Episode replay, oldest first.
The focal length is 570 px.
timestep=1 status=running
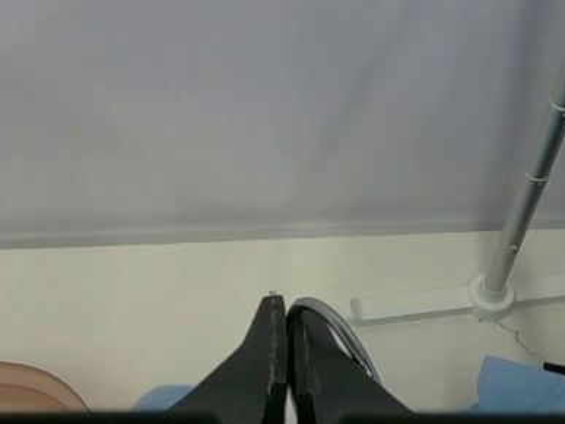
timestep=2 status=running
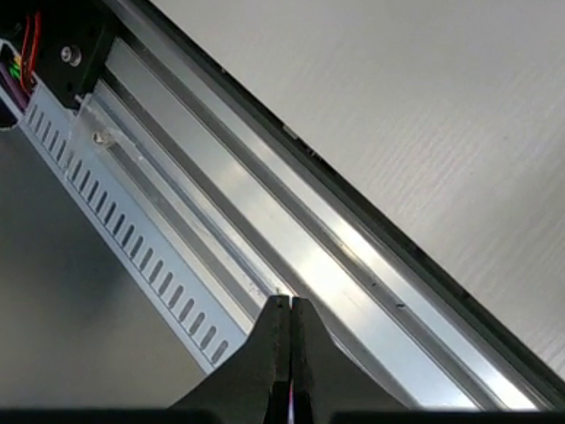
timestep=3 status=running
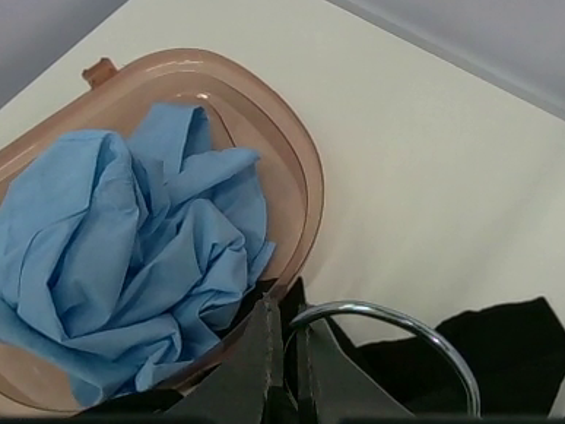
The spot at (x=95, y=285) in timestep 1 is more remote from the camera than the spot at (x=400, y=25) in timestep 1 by 24.6 cm.
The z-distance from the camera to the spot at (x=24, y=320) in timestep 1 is 80.4 cm.
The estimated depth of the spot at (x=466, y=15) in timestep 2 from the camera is 23.1 cm.
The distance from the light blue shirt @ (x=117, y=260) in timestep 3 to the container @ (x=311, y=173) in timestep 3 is 20.7 cm.
